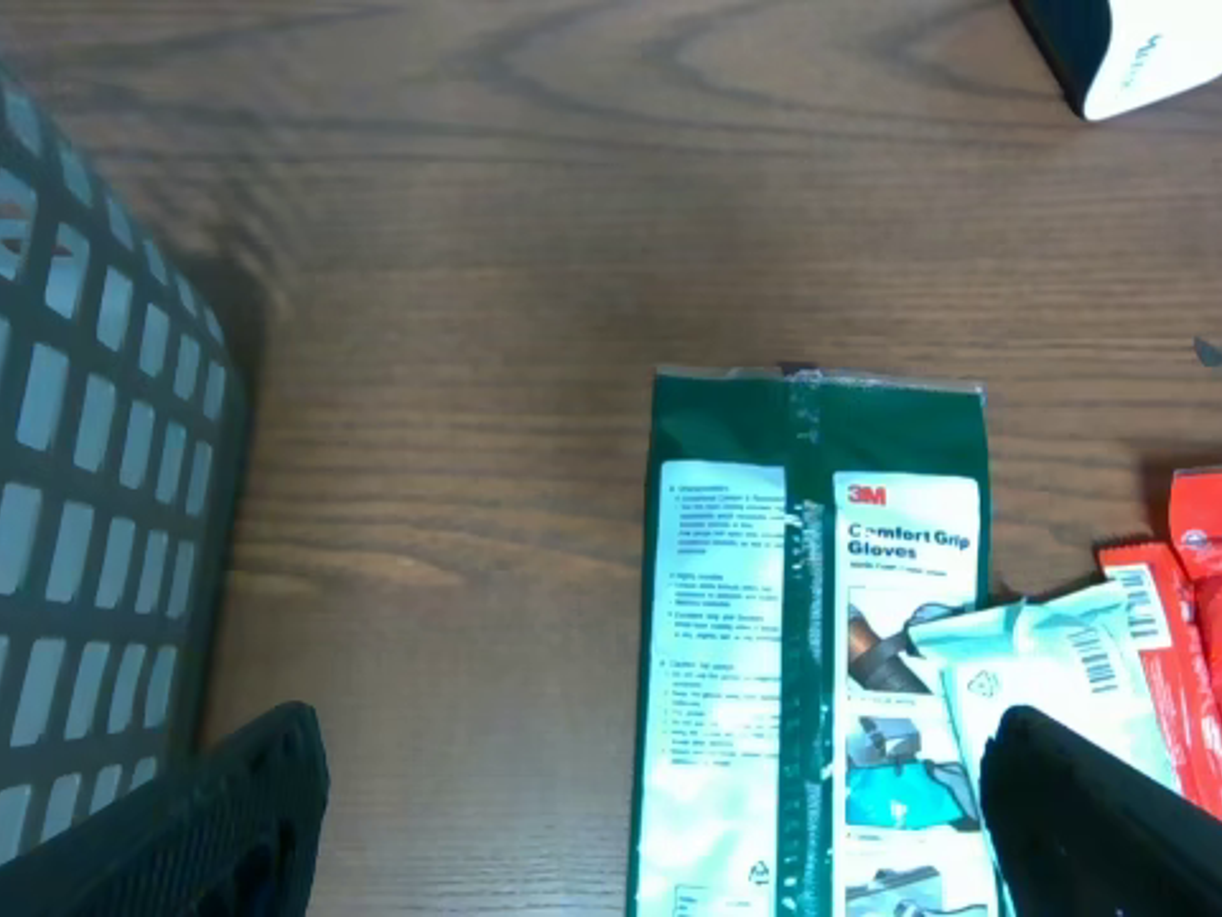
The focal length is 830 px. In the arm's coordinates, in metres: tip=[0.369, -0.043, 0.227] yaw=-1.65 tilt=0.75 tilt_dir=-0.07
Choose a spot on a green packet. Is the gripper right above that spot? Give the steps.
Green packet: at (821, 495)
Spot straight below the gripper: (644, 720)
Offset right in the picture: about 0.069 m
Offset up in the picture: about 0.087 m
Picture right, in the arm's axes = (cos(yaw), sin(yaw)) = (cos(-1.65), sin(-1.65)) = (-0.079, -0.997)
Picture up, in the arm's axes = (-sin(yaw), cos(yaw)) = (0.997, -0.079)
Move = offset right * picture right + offset up * picture up = 0.069 * (-0.079, -0.997) + 0.087 * (0.997, -0.079) = (0.081, -0.076) m
Goal = tip + move = (0.369, -0.043) + (0.081, -0.076) = (0.450, -0.119) m
Distance to move = sqrt(0.081^2 + (-0.076)^2) = 0.111 m
Lined up (within 0.02 m)? 0.111 >= 0.02, so no
